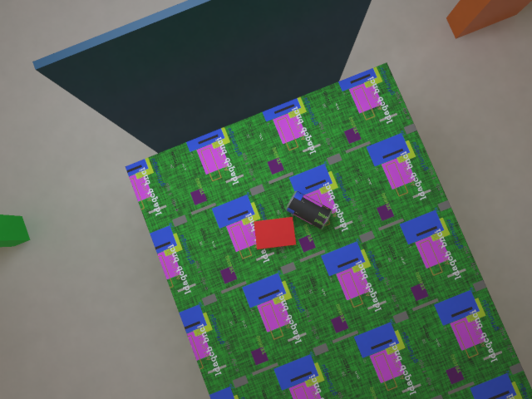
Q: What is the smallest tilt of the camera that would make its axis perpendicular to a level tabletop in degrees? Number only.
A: 5
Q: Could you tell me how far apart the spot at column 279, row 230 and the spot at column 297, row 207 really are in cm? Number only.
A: 9.4
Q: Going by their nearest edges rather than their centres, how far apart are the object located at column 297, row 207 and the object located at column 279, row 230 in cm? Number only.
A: 0.9
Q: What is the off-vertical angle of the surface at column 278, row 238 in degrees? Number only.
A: 90
